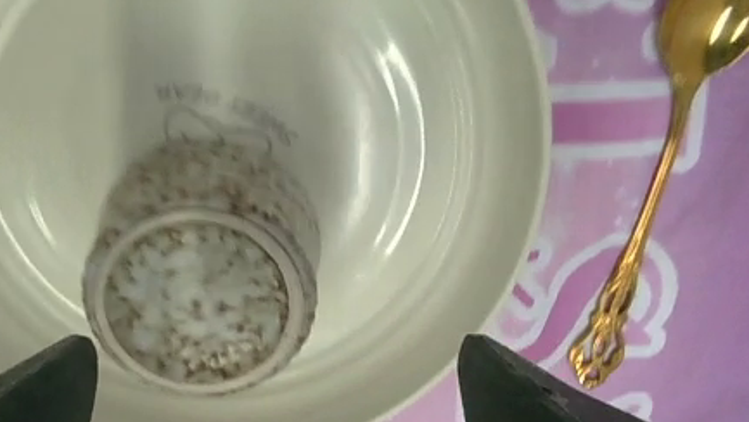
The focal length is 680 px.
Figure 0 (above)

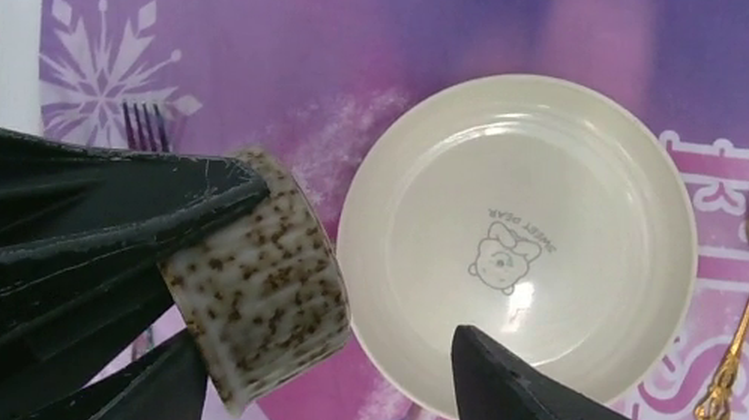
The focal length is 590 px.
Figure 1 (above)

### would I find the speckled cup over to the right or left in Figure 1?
Left

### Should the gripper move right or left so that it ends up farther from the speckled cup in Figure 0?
Right

